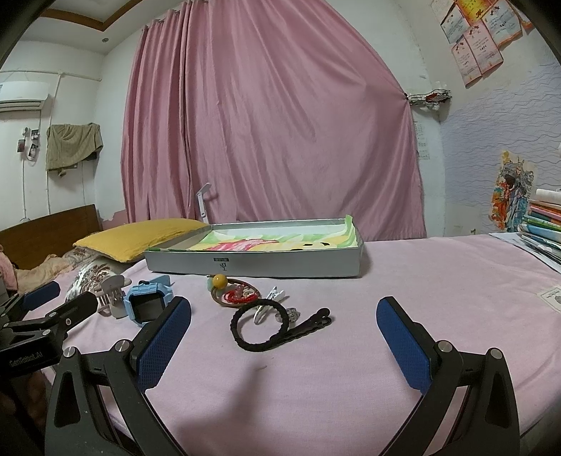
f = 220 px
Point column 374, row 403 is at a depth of 9 cm.
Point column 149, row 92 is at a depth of 149 cm.
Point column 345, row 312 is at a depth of 19 cm.
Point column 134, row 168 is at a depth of 168 cm.
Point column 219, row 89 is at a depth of 141 cm.
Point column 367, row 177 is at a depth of 132 cm.
